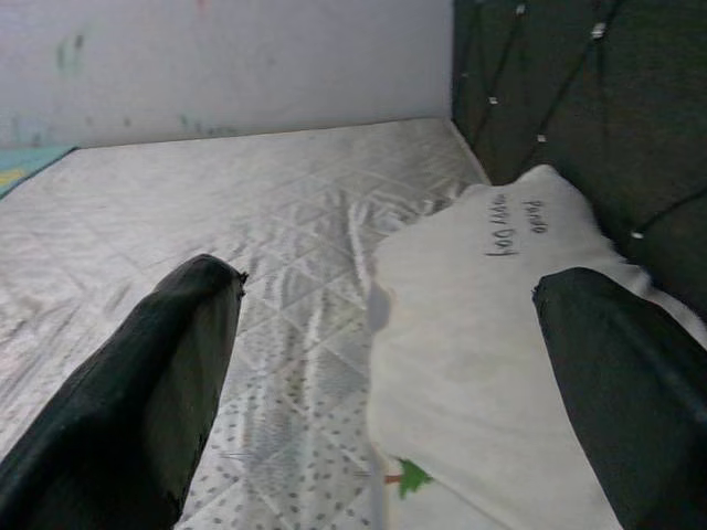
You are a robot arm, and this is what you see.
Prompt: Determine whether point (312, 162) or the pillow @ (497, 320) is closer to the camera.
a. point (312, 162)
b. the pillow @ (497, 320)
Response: b

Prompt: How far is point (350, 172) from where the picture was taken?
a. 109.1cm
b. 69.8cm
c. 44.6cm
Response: a

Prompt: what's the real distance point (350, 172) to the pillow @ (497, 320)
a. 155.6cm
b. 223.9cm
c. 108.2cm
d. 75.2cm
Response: d

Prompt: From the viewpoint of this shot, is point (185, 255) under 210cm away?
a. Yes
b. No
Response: a

